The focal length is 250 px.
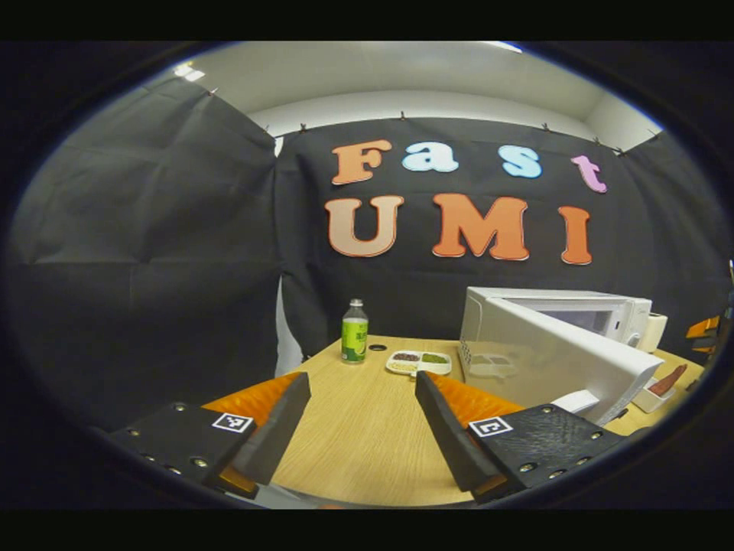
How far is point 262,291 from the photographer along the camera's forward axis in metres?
1.02

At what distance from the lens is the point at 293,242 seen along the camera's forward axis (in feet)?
3.65

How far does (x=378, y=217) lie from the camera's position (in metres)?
0.97

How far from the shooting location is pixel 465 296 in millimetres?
901

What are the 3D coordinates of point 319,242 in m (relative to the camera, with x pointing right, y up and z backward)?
(-0.212, 0.171, -1.078)

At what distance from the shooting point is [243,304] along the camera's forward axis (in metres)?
0.90

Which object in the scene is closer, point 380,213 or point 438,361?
point 438,361

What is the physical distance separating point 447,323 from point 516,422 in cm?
91.3

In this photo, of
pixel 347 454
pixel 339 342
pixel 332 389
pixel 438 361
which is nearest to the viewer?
pixel 347 454

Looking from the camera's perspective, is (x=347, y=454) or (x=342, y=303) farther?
(x=342, y=303)

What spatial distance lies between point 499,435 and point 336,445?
12.22 inches

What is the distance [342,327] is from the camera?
560 millimetres

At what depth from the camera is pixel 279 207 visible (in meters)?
1.10

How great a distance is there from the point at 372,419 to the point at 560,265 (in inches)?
37.36

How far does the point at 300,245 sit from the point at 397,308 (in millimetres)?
560

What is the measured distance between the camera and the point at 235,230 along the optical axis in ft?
2.83

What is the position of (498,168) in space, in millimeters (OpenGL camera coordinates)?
(550, 505, -821)

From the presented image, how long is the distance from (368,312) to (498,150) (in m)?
0.99

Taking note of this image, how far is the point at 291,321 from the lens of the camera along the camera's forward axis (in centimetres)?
113.0

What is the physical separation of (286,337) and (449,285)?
2.692ft

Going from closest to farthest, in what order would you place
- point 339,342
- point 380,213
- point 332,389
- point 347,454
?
point 347,454, point 332,389, point 339,342, point 380,213

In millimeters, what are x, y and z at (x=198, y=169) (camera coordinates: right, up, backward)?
(-608, 443, -654)

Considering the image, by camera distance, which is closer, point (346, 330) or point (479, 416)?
point (479, 416)
